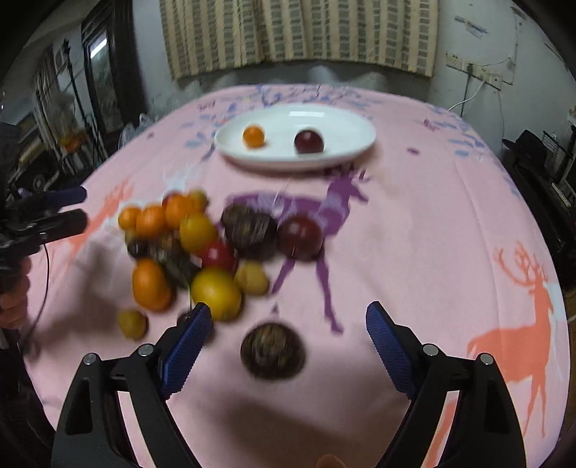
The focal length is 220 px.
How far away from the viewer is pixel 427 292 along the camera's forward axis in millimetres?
160

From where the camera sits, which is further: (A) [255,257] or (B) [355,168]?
(B) [355,168]

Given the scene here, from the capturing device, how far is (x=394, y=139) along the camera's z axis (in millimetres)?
339

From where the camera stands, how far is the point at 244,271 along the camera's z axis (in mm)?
165

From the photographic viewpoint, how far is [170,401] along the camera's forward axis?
116mm

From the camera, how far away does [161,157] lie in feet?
1.175

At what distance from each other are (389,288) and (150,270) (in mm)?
195

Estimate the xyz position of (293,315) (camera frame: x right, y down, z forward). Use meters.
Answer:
(0.003, 0.053, 0.163)

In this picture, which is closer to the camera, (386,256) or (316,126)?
(386,256)

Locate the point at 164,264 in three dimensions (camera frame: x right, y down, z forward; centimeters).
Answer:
(-11.0, 1.7, 17.3)

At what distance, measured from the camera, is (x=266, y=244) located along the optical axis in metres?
0.178

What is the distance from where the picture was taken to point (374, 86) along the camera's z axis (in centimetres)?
82.3

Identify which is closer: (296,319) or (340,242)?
(296,319)

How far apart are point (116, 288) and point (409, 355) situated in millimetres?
260

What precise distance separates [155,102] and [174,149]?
4.612ft

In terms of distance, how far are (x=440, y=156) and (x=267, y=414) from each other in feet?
1.384

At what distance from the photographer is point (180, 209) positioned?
0.203m

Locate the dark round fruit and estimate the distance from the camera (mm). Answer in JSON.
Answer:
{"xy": [273, 350], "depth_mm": 128}
